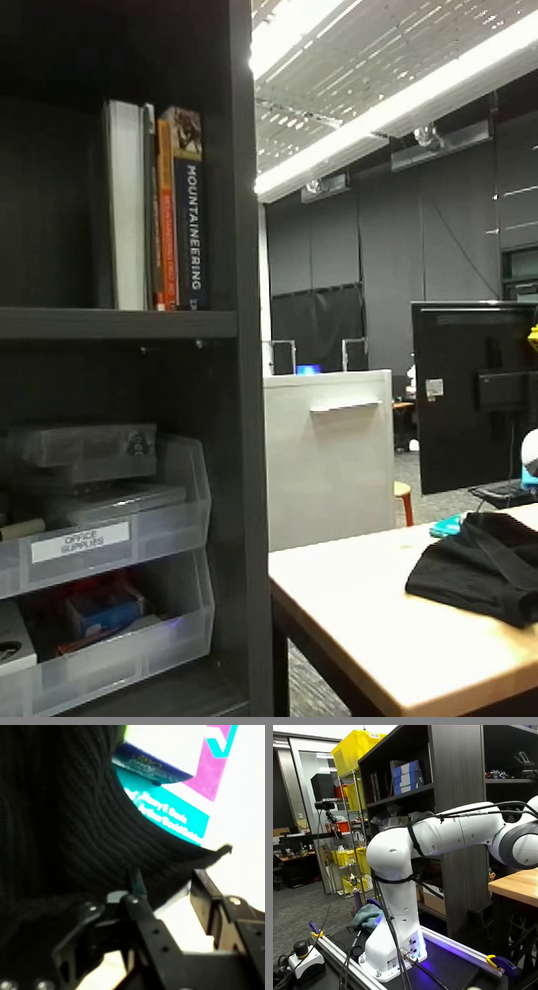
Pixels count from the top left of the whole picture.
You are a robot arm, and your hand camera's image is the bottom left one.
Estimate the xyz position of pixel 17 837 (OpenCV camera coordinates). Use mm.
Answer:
(-62, -11, 153)

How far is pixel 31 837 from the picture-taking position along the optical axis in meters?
0.160

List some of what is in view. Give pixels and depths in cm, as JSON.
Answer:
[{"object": "pale block", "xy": [164, 740], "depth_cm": 16.8}, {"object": "black cloth", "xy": [22, 835], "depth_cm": 15.5}, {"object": "teal-and-magenta book", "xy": [213, 776], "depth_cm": 24.3}]

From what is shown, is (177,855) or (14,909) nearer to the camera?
(14,909)

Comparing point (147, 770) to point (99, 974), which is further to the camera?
point (99, 974)

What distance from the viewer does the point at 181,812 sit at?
0.227 metres

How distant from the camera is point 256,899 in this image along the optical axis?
1.063 feet

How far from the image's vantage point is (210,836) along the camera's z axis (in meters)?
0.277

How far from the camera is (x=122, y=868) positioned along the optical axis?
6.85 inches

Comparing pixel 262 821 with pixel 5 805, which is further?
pixel 262 821

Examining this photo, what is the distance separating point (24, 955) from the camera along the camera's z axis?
8.9 centimetres

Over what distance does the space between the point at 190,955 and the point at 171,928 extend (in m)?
0.176

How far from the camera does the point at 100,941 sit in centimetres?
11.7

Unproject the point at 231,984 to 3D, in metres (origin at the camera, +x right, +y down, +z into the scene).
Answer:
(0.029, 0.037, 0.085)

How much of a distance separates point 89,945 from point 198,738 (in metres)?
0.140

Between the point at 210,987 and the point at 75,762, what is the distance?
0.119 metres

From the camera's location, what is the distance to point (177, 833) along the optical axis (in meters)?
0.226

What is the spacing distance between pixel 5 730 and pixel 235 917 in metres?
0.147
